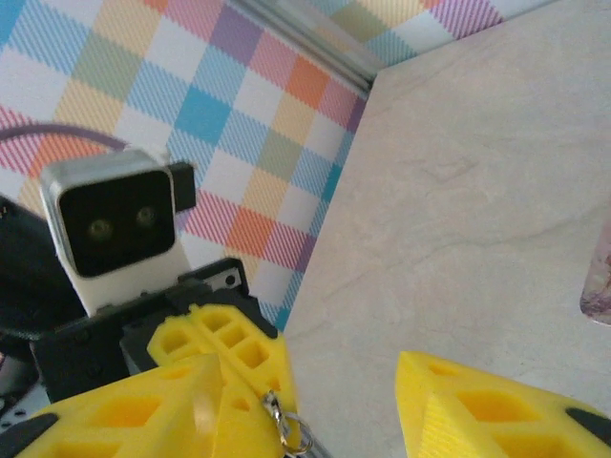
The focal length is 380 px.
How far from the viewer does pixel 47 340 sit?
0.14 m

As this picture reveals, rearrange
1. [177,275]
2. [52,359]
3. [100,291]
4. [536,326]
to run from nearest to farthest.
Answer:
1. [52,359]
2. [100,291]
3. [177,275]
4. [536,326]

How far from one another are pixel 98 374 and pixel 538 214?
0.45m

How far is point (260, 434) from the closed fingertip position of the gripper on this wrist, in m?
0.04

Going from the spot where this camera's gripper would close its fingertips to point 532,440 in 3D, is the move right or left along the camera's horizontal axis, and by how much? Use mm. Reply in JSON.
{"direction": "right", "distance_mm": 34}

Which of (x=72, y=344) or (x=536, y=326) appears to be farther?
(x=536, y=326)

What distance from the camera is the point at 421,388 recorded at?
0.07 metres

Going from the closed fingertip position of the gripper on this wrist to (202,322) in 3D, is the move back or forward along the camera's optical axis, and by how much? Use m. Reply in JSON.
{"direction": "forward", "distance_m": 0.057}

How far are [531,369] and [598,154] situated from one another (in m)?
0.24

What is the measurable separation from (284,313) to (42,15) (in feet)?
2.26

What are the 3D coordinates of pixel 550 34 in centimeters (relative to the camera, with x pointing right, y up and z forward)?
(33.0, 25.9, 49.2)

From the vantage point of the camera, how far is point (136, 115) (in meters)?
0.66

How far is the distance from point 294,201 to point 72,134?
434 mm

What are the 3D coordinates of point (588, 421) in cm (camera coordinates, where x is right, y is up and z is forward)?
(4.6, -3.0, 5.9)

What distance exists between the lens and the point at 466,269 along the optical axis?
1.560 ft

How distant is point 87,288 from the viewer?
0.513ft

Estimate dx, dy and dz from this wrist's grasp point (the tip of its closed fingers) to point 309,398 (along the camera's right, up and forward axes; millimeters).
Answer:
(13, -251, 542)

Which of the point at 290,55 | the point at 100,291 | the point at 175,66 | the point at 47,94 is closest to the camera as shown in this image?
the point at 100,291

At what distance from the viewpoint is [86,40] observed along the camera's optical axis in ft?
2.01

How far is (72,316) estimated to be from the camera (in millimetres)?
209

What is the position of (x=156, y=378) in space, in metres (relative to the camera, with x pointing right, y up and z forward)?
(-0.030, -0.030, 0.076)

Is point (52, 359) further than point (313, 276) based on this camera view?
No

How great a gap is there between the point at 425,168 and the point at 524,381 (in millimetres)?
337

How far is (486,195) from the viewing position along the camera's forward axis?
489 millimetres

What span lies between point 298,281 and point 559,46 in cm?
61.8

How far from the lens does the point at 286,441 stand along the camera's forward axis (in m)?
0.12

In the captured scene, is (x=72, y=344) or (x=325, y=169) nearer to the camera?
(x=72, y=344)
